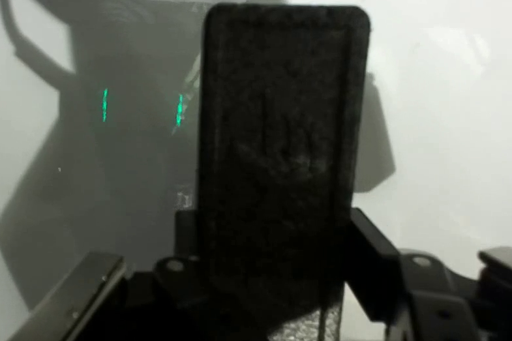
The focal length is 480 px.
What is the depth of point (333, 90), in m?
0.15
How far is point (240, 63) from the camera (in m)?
0.15
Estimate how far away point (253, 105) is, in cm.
14.9
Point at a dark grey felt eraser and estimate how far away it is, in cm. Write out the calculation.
Position in the image: (285, 51)
Edge pixels: (199, 159), (354, 171)
Apparent span = sqrt((354 - 199)^2 + (171 - 159)^2) = 155 px
True span ≈ 4.9 cm
Depth = focal length * true span / apparent span = 480 * 4.9 / 155 = 15.2 cm
